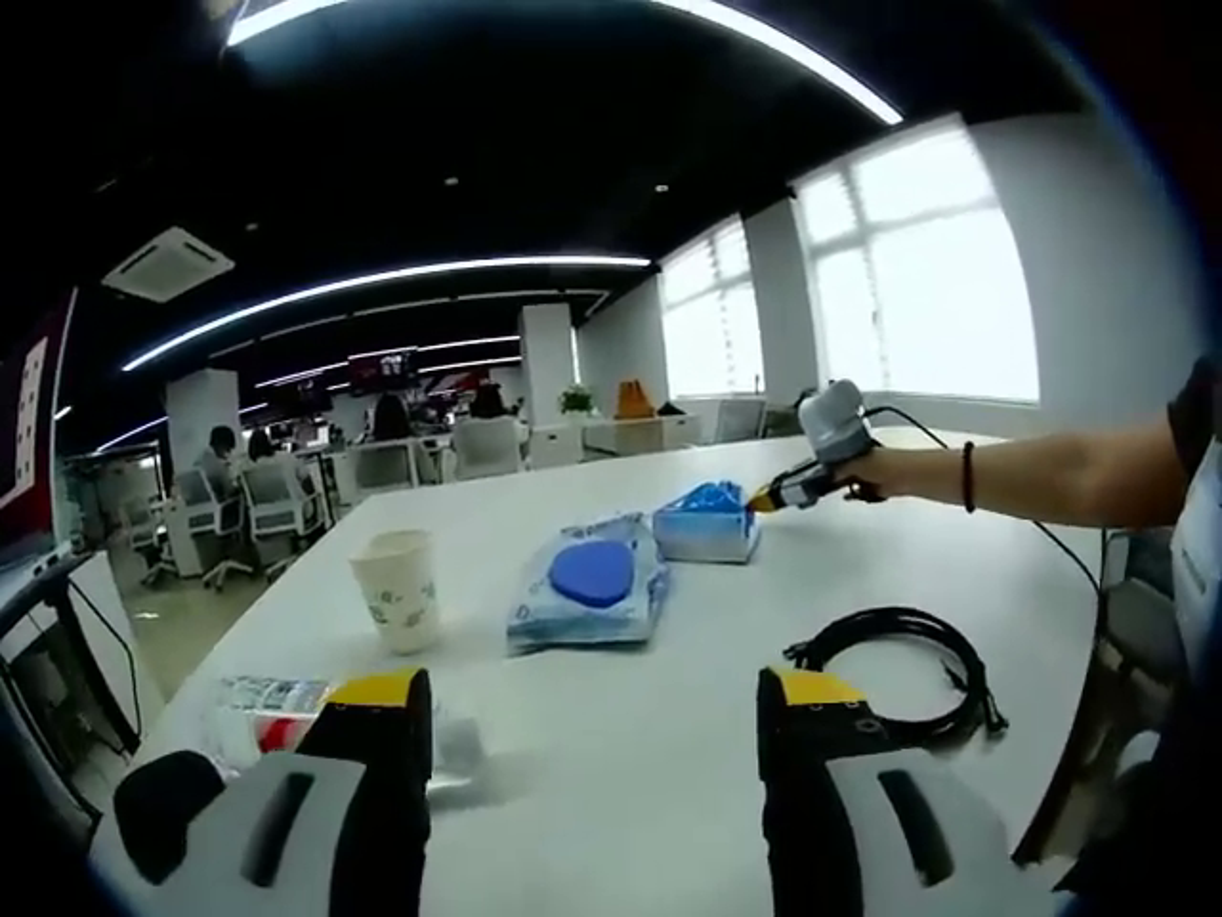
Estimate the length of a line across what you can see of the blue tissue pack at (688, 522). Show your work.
Physical size ~ 10.8 cm
Edges: (653, 522), (755, 522)
Size in pixels = 755 - 653 = 102 px
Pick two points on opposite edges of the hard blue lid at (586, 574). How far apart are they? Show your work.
Physical size ~ 7.7 cm
Edges: (548, 574), (632, 574)
Size in pixels = 632 - 548 = 84 px
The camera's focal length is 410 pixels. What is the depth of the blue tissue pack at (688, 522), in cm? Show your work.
Depth = focal length * physical size / size in pixels = 410 * 10.8 / 102 = 43.4 cm
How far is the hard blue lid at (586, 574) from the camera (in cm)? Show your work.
Depth = focal length * physical size / size in pixels = 410 * 7.7 / 84 = 37.6 cm
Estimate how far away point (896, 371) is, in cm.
203.2
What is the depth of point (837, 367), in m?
2.501
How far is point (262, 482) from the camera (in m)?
2.237
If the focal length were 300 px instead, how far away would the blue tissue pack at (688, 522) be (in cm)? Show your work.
Depth = focal length * physical size / size in pixels = 300 * 10.8 / 102 = 31.8 cm
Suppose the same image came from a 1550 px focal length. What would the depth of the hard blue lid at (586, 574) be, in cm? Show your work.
Depth = focal length * physical size / size in pixels = 1550 * 7.7 / 84 = 142.1 cm
